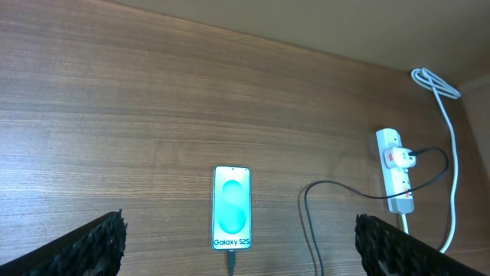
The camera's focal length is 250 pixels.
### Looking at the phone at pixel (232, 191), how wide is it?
Around 7.0 cm.

